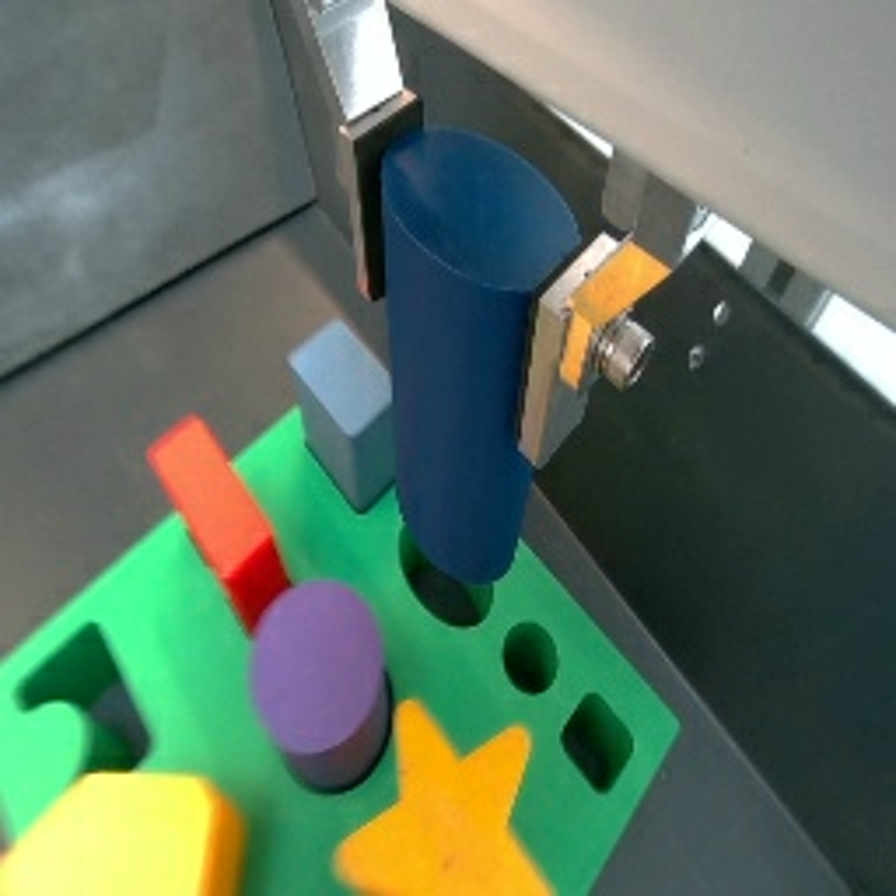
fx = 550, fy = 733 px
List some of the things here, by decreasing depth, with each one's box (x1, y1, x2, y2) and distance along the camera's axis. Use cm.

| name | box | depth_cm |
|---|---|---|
| green block | [0, 413, 679, 896] | 25.8 |
| light blue block | [290, 322, 396, 511] | 25.7 |
| red rectangular block | [147, 416, 290, 634] | 22.6 |
| purple cylinder | [252, 581, 388, 791] | 20.4 |
| yellow hexagon block | [0, 774, 245, 896] | 17.6 |
| orange star block | [336, 700, 550, 896] | 13.6 |

